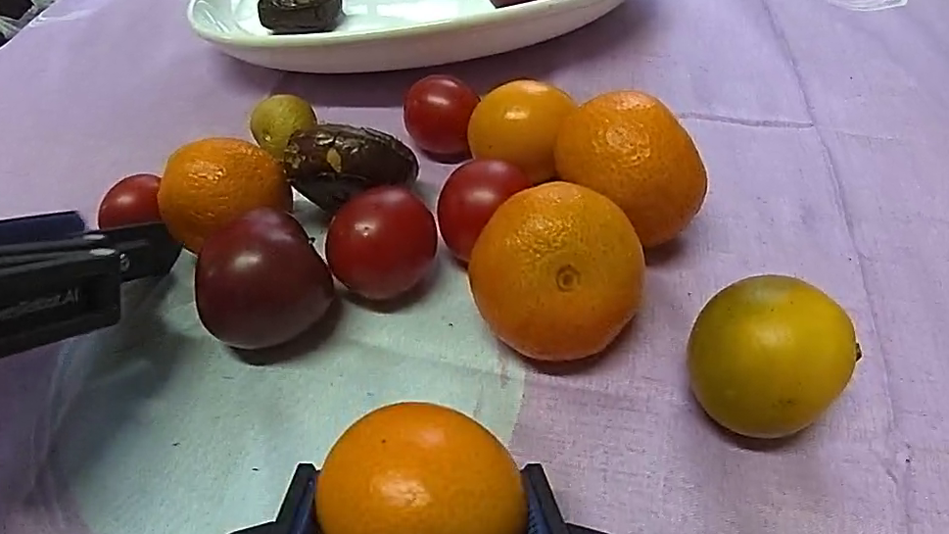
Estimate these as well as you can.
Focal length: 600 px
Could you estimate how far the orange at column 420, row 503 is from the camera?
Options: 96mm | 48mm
96mm
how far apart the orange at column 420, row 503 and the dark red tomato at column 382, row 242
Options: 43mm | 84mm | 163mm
84mm
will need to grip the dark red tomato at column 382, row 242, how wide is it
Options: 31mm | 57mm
31mm
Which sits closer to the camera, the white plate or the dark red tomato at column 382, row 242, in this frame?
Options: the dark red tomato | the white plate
the dark red tomato
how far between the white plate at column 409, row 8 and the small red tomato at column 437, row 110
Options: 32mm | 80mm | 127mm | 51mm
127mm
